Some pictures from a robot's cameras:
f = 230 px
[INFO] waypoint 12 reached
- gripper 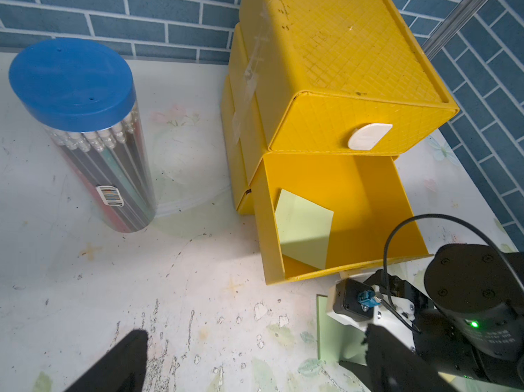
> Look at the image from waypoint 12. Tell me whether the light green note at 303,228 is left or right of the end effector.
right
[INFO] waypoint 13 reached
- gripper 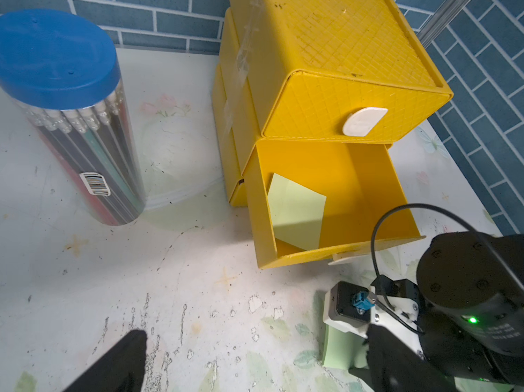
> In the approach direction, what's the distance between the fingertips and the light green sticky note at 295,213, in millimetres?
192 millimeters
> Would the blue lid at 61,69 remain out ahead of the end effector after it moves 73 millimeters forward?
yes
